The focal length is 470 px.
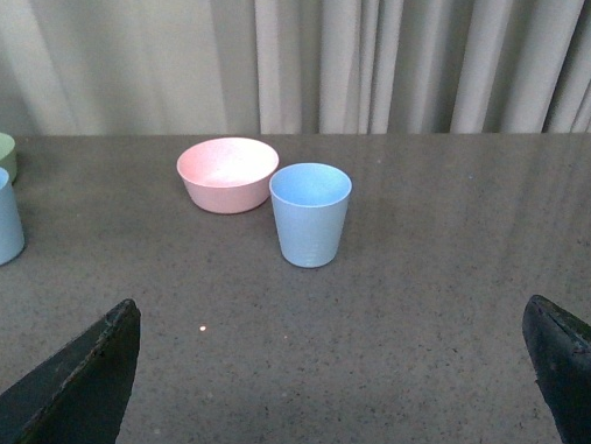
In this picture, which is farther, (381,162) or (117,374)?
(381,162)

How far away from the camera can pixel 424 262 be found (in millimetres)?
472

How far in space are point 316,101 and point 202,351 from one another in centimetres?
44.9

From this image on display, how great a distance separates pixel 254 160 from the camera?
0.60 meters

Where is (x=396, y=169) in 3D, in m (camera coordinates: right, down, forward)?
(0.138, -0.072, 0.633)

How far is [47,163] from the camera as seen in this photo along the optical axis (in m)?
0.64

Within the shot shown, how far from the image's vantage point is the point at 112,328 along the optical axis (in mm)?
86

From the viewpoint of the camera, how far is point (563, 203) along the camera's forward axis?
56.4 centimetres

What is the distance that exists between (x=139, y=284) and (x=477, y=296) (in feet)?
1.04

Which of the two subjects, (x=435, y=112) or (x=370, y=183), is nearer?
(x=370, y=183)

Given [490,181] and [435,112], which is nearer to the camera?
[490,181]

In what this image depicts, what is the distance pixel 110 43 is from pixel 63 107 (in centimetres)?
13.0

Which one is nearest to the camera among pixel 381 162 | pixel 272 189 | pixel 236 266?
pixel 272 189

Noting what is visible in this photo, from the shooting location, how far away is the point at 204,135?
2.384 ft

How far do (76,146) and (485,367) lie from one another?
2.040ft

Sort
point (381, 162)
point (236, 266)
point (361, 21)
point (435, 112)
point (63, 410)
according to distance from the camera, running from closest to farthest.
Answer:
point (63, 410) → point (236, 266) → point (361, 21) → point (381, 162) → point (435, 112)

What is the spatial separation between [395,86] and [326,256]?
13.53 inches

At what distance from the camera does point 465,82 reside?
68.1cm

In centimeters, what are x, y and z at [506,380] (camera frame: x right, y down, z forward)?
(16.2, 12.2, 35.9)

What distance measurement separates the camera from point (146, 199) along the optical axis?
22.38 inches

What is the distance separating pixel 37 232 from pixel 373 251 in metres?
0.37

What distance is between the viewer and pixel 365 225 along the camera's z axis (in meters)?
0.53

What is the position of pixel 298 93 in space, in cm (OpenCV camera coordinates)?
(0.5, -19.1, 68.5)
